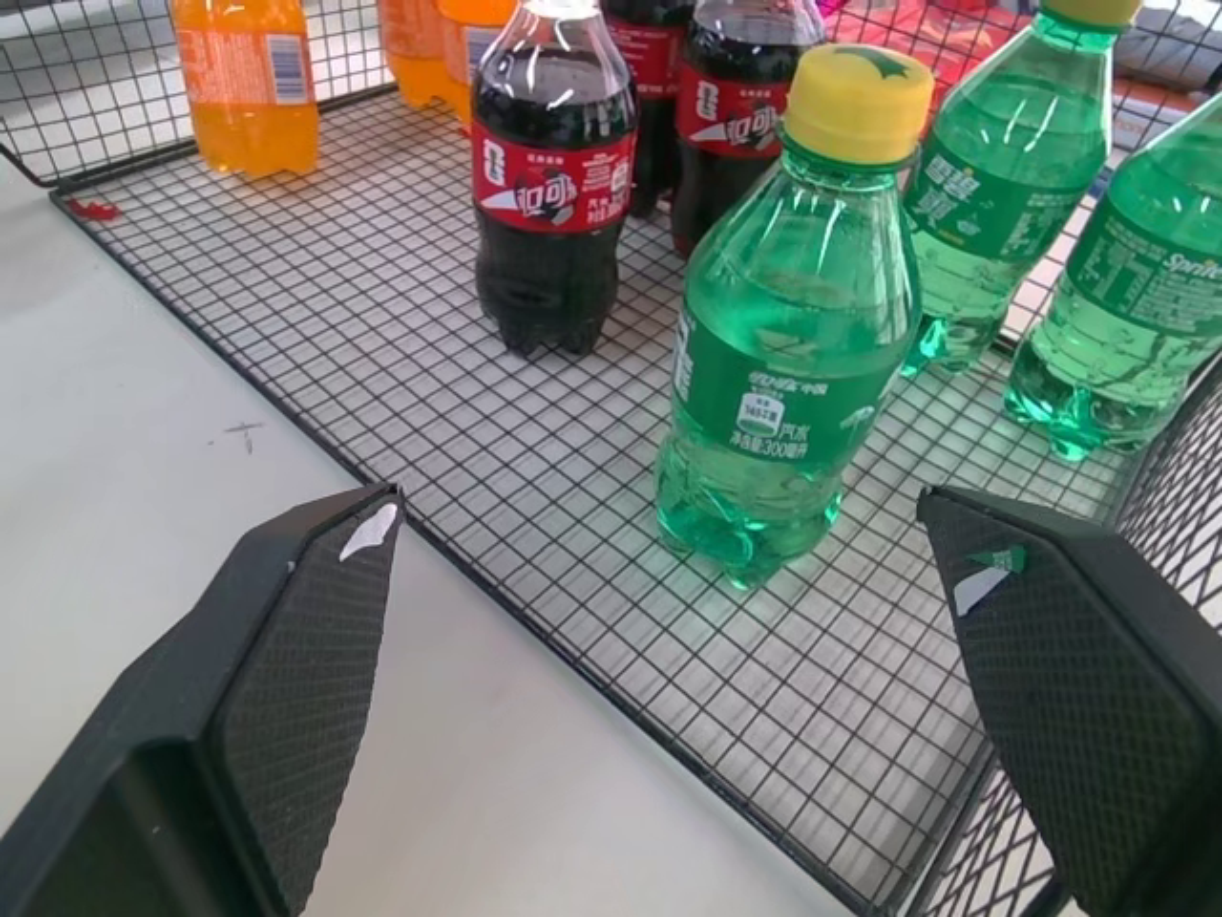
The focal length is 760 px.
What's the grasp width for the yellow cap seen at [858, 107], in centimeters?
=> It's about 2.8 centimeters across.
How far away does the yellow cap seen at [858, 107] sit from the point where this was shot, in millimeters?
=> Roughly 156 millimeters from the viewpoint.
